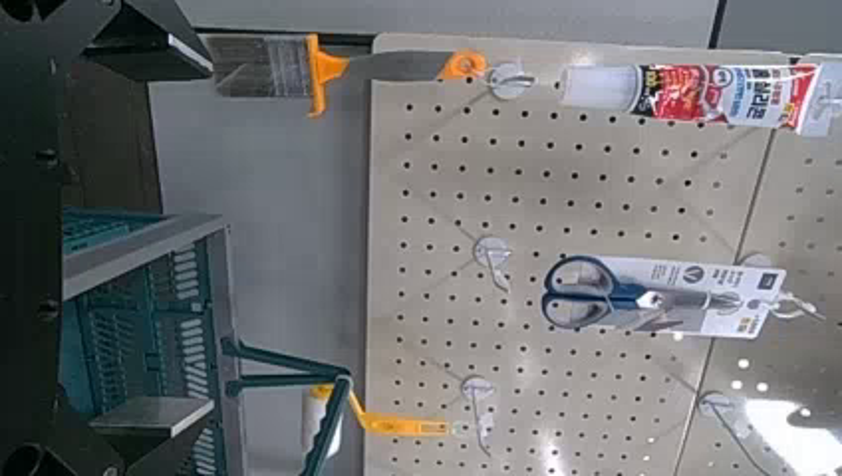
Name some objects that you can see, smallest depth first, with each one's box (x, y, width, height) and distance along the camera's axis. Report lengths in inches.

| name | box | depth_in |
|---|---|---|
| silicone sealant tube | [560, 63, 262, 70] | 12.7 |
| teal plastic basket | [62, 208, 101, 46] | 14.1 |
| blue-handled scissors | [542, 256, 123, 73] | 15.6 |
| teal plastic basket | [60, 210, 166, 266] | 15.9 |
| pegboard hook | [485, 61, 51, 40] | 16.6 |
| yellow paint roller | [302, 385, 149, 73] | 17.3 |
| pegboard hook | [475, 236, 37, 58] | 18.4 |
| pegboard hook | [741, 254, 85, 67] | 18.5 |
| pegboard hook | [461, 375, 33, 83] | 20.3 |

